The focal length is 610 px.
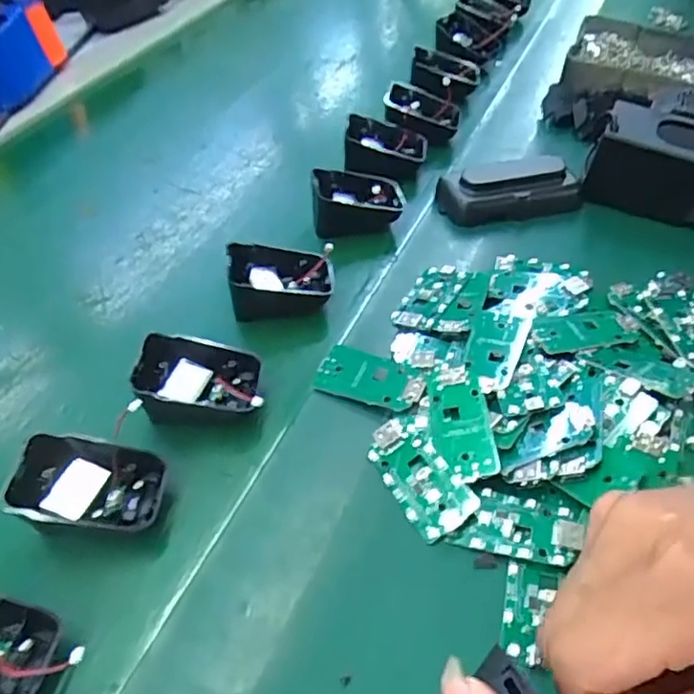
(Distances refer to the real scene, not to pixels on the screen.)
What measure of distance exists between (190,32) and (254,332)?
1.964ft

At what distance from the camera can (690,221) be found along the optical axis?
18.22 inches

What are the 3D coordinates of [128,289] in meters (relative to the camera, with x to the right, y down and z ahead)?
(-0.160, -0.042, 0.449)

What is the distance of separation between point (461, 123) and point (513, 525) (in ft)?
1.266

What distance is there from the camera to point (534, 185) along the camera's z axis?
459 millimetres

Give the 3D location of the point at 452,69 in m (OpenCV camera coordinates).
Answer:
(0.103, -0.271, 0.600)

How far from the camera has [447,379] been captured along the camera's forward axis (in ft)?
1.108

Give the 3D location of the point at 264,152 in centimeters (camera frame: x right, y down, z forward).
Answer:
(-7.4, -17.5, 55.1)

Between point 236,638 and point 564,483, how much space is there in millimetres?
170

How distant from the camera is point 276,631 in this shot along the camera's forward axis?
269 millimetres

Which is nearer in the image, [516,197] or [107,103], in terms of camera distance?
[516,197]

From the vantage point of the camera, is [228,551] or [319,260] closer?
[228,551]

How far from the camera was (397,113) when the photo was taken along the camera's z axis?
521 mm

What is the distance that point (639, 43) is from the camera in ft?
1.985

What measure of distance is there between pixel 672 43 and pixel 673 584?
0.629 meters

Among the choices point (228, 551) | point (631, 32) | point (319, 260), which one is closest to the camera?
point (228, 551)

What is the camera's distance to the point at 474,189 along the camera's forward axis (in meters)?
0.453

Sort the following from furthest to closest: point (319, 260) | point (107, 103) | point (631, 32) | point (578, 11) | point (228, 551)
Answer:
point (578, 11) → point (107, 103) → point (631, 32) → point (319, 260) → point (228, 551)

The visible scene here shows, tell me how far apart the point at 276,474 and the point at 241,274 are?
0.456ft

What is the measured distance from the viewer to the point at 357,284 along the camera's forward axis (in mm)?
432

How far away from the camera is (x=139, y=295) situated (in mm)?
449

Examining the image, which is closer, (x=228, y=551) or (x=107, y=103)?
(x=228, y=551)

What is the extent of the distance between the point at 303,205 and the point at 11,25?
0.369 metres
